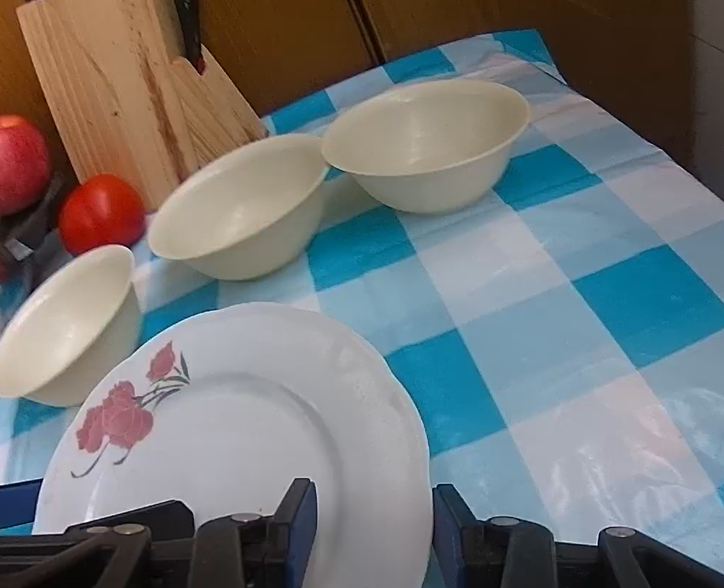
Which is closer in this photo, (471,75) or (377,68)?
(471,75)

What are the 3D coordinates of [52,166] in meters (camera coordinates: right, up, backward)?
(-0.265, 0.119, -0.400)

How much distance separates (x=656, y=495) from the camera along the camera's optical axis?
14.8 centimetres

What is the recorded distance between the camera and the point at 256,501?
0.16 m

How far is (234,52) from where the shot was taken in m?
0.44

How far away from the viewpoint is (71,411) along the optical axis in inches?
10.97

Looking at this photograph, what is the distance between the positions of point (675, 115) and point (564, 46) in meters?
0.20

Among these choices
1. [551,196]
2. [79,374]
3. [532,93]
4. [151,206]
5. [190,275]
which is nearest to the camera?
[79,374]

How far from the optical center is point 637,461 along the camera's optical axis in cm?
16.0

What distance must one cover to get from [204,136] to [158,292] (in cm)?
13.2

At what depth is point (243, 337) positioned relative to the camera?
19.9 centimetres

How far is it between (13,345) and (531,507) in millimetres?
309

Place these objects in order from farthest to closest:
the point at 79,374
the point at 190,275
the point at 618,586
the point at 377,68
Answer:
the point at 377,68 → the point at 190,275 → the point at 79,374 → the point at 618,586

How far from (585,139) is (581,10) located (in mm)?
267

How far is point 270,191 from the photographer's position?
33.3 cm

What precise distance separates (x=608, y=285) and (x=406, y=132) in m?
0.16

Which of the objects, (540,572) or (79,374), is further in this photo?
(79,374)

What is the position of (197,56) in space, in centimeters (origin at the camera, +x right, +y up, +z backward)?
(-12.4, 18.6, -37.1)

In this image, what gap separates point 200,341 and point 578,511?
6.04 inches

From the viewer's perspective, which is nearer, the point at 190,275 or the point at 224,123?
the point at 190,275

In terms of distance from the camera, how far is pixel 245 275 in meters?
0.29

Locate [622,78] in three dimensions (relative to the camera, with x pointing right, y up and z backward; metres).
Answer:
(0.288, 0.253, -0.520)

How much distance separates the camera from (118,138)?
0.38 metres
